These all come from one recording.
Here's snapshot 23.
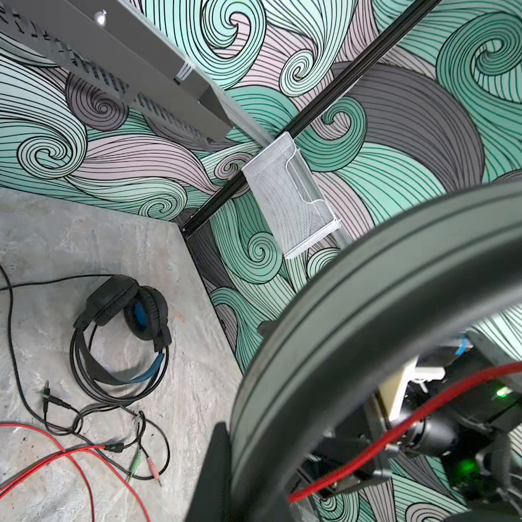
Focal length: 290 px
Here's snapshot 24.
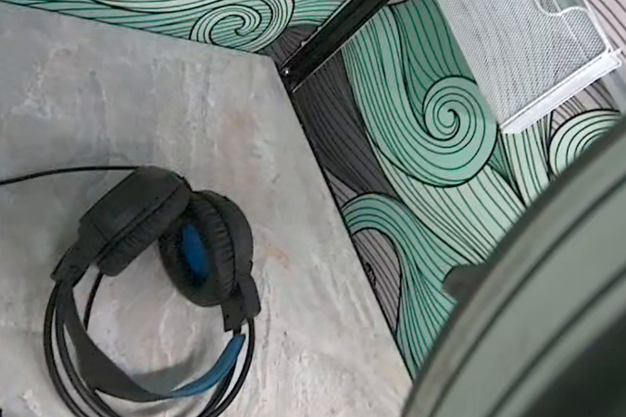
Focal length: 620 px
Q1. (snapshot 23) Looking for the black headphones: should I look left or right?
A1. left

